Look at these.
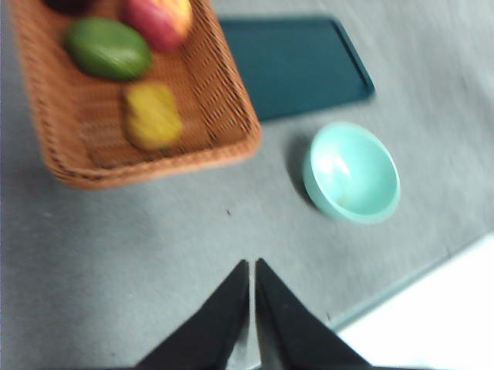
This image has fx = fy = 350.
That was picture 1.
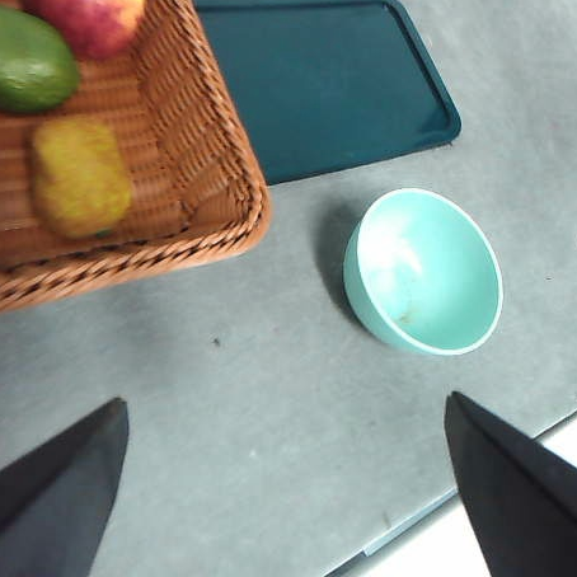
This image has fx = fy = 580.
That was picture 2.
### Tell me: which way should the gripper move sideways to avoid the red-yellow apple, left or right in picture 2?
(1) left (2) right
2

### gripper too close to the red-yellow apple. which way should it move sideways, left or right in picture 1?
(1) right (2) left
1

